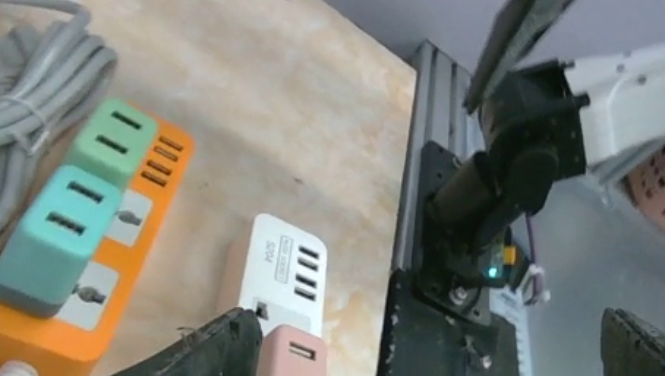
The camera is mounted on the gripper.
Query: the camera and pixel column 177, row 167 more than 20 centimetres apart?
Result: Yes.
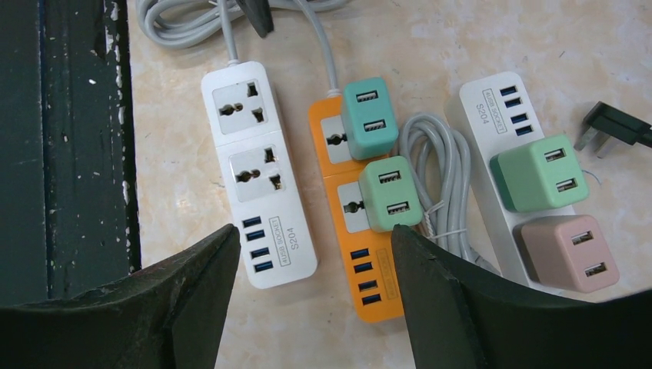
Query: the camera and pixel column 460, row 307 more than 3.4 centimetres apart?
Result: Yes.
